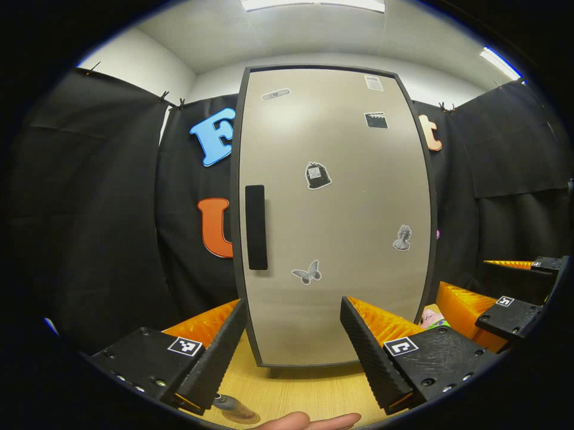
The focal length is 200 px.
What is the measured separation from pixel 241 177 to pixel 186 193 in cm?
62.5

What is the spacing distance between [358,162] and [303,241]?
0.564ft

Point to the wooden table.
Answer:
(301, 389)

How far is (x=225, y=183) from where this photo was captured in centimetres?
79.1

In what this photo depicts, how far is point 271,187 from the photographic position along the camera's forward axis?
298mm

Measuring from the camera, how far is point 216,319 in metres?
0.105

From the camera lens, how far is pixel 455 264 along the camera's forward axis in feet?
2.045

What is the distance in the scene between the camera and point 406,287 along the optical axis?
0.281 meters

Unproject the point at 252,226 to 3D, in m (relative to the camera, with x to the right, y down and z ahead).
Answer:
(-0.053, 0.020, 0.289)

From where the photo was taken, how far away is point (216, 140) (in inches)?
32.18

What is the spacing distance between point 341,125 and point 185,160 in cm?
79.5

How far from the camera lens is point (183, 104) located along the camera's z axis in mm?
832

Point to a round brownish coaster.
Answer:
(237, 411)

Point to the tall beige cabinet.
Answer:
[337, 215]

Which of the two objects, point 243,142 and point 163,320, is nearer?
point 243,142

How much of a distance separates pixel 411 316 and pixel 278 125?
0.495 meters

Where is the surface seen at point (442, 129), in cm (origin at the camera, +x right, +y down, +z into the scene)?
(81.5, -52.9, 66.3)

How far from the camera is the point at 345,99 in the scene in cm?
29.0
